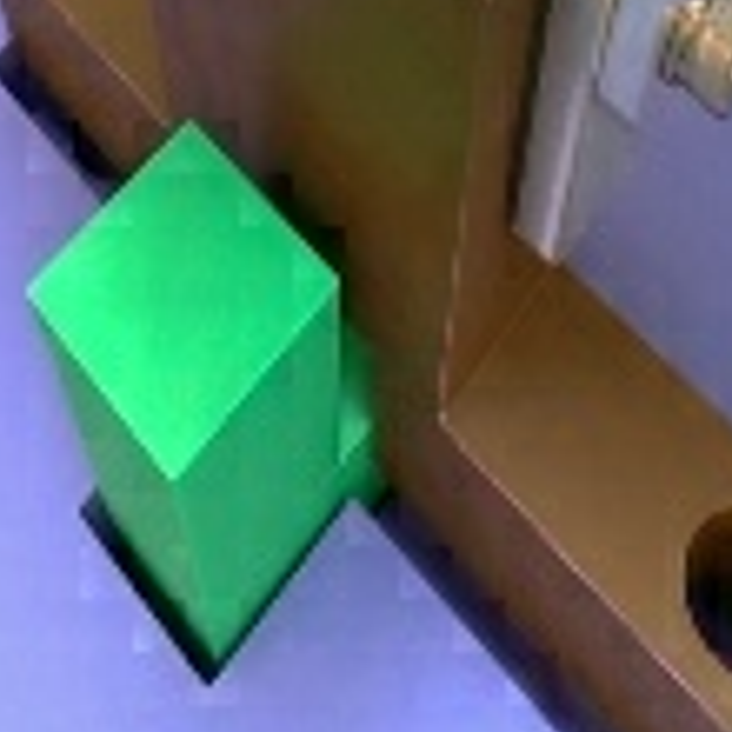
Operator: Tell me the distance from the camera to the spot at <336, 302>. Answer in cm.
Robot: It's 13.9 cm away.
Operator: depth of the spot at <655, 149>
Answer in cm.
Robot: That's 21.3 cm.
Operator: What is the Euclidean distance between the spot at <475, 635> and the spot at <655, 515> (cm)?
Robot: The distance is about 4.9 cm.
Operator: Range to the spot at <475, 635> (cm)?
Robot: About 19.5 cm from the camera.
